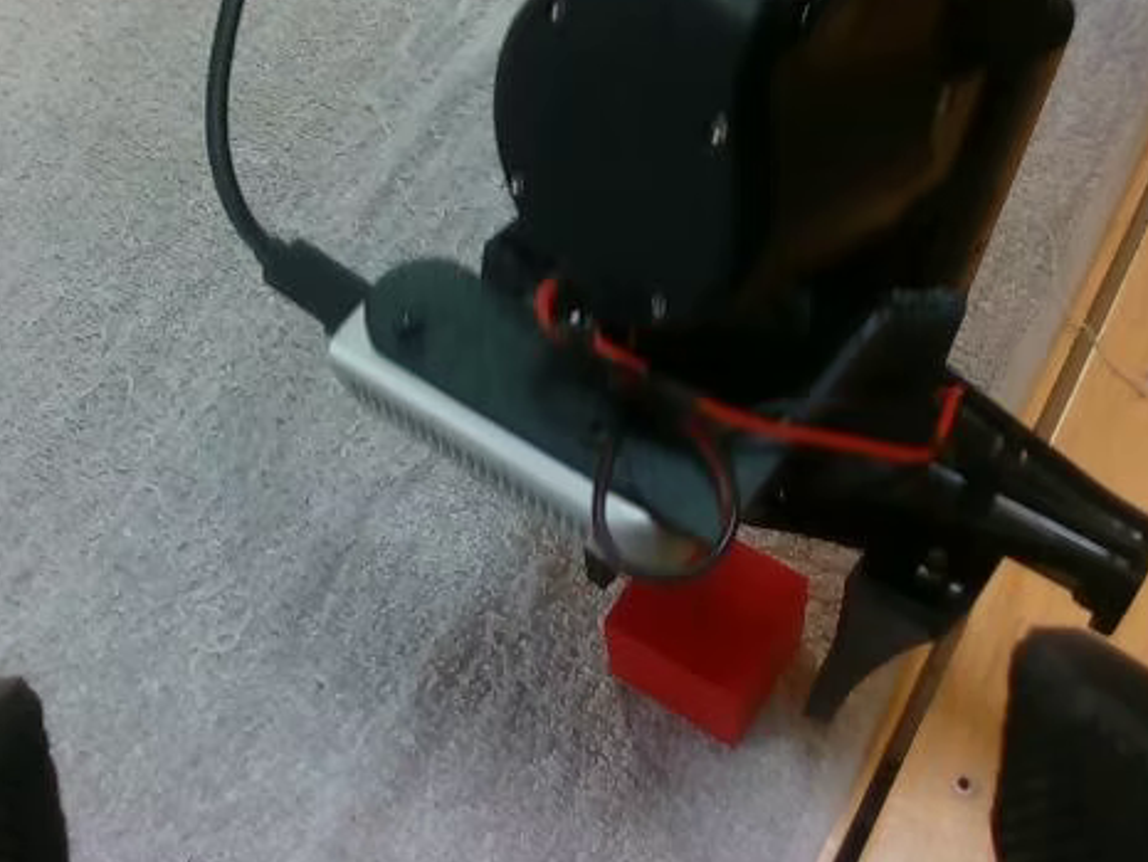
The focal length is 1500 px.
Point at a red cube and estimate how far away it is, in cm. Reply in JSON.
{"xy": [707, 643], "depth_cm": 37.9}
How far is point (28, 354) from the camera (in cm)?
50.5
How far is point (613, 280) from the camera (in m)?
0.241
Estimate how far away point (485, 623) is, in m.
0.431
